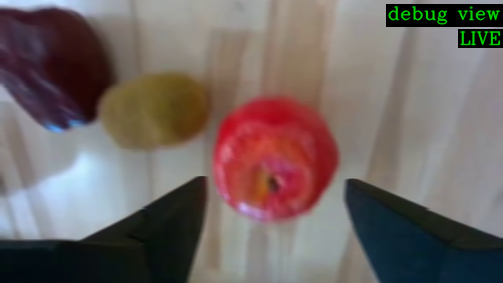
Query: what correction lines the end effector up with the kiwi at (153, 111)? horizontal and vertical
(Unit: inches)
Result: 2.9 inches left, then 0.8 inches up
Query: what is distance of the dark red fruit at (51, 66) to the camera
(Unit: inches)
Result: approx. 6.2 inches
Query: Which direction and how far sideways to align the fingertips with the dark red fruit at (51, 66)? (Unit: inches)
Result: 5.4 inches left
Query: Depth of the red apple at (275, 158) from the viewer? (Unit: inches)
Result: approx. 5.2 inches
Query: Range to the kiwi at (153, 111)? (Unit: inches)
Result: approx. 6.2 inches
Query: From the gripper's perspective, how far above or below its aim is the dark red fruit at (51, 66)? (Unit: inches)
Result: 1.9 inches up
